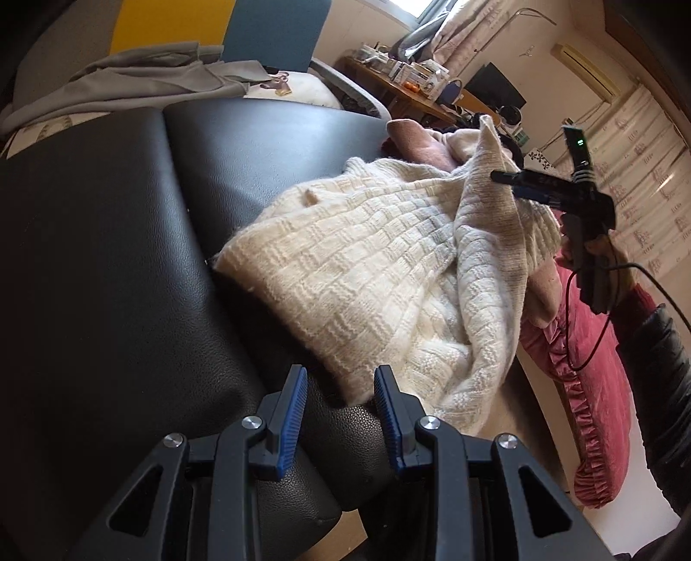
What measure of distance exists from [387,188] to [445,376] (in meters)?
0.213

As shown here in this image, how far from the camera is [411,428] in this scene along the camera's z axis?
0.252ft

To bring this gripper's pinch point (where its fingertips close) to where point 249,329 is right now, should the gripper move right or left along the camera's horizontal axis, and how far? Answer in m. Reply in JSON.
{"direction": "left", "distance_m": 0.062}

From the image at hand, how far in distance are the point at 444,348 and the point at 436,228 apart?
5.83 inches

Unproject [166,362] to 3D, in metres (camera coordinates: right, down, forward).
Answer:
(-0.108, 0.039, 0.134)

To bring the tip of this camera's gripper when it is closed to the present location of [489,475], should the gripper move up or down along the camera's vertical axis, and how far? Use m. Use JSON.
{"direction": "down", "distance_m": 0.022}

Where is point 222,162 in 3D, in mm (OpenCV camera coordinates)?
(-126, -146, 234)

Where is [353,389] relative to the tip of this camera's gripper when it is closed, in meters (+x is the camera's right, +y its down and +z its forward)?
(0.009, 0.026, 0.038)

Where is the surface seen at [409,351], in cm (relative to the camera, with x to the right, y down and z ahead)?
(5.2, 4.1, 19.2)

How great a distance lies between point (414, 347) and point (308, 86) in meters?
0.857

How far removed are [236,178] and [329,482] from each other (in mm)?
275

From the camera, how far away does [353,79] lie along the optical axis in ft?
3.410

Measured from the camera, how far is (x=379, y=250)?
0.727 ft

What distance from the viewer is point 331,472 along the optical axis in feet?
0.480

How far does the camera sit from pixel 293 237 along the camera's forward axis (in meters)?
0.189

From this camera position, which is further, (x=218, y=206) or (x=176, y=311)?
(x=218, y=206)

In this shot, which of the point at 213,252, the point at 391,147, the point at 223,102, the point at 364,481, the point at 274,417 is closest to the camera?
the point at 274,417

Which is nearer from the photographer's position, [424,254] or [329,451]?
[329,451]

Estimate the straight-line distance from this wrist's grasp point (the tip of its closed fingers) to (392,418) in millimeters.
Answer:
51

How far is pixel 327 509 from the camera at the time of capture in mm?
132

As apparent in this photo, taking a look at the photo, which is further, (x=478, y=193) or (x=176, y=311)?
(x=478, y=193)

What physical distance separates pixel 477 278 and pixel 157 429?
0.296 m

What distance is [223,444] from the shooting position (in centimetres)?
6.6

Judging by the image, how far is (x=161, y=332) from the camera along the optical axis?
0.461 feet

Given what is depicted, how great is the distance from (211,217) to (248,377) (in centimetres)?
13.7

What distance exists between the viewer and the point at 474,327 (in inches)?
8.57

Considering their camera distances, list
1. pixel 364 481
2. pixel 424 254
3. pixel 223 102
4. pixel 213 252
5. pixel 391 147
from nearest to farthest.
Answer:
pixel 364 481, pixel 213 252, pixel 424 254, pixel 223 102, pixel 391 147
